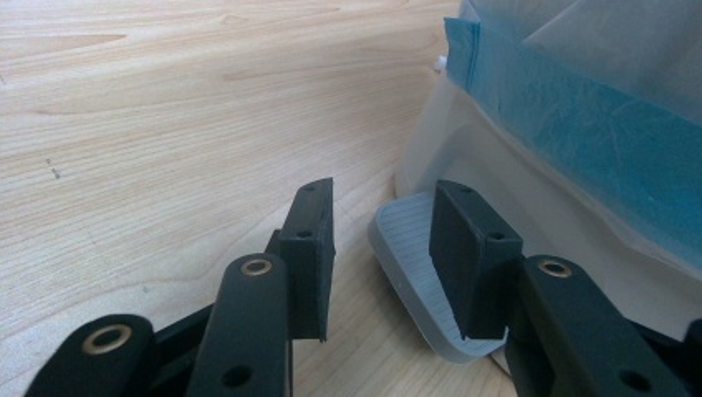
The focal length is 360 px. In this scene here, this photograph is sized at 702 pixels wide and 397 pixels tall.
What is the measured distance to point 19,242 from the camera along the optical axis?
0.421 feet

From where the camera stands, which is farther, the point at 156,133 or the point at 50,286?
the point at 156,133

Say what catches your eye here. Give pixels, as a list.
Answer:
- blue-edged clear bag liner (581, 124)

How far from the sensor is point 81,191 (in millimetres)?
147

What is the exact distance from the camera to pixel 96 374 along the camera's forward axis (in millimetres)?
49

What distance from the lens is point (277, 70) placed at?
23.4 cm

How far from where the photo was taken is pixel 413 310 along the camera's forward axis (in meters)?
0.131

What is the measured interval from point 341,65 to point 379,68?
0.031 meters

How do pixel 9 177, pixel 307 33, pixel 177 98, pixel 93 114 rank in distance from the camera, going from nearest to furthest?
pixel 9 177 < pixel 93 114 < pixel 177 98 < pixel 307 33

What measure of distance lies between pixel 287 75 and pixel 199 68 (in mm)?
53

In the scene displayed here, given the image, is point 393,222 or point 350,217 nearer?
point 393,222

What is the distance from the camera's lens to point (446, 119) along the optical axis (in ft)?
0.459

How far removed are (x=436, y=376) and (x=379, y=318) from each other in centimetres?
3.1

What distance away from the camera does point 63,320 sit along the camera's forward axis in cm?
11.8

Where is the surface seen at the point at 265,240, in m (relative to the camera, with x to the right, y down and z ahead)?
(-0.037, 0.018, 0.157)

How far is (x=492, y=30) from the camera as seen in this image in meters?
0.102

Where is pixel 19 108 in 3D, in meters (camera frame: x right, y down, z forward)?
(-0.150, -0.041, 0.161)

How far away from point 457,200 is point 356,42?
233 millimetres
